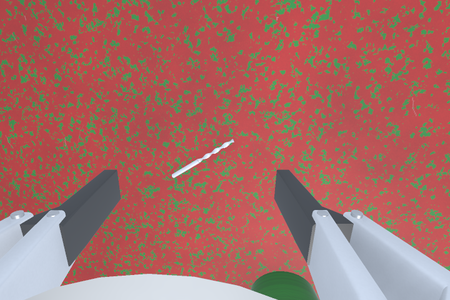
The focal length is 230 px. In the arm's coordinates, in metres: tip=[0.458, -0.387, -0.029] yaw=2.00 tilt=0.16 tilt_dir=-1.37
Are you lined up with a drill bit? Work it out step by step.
Drill bit: at (200, 159)
Where the gripper would land: (205, 170)
Offset right in the picture ≈ -0.003 m
Offset up in the picture ≈ 0.010 m
Picture right, in the arm's axes = (cos(yaw), sin(yaw)) = (cos(2.00), sin(2.00)) = (-0.416, 0.909)
Picture up, in the arm's axes = (-sin(yaw), cos(yaw)) = (-0.909, -0.416)
Move = offset right × picture right + offset up × picture up = -0.003 × (-0.416, 0.909) + 0.010 × (-0.909, -0.416) = (-0.008, -0.007) m
New position = tip + move = (0.458, -0.387) + (-0.008, -0.007) = (0.450, -0.394) m
Length of the move = √((-0.008)² + (-0.007)²) = 0.011 m
Lined up (within 0.02 m)? 0.011 < 0.02, so yes
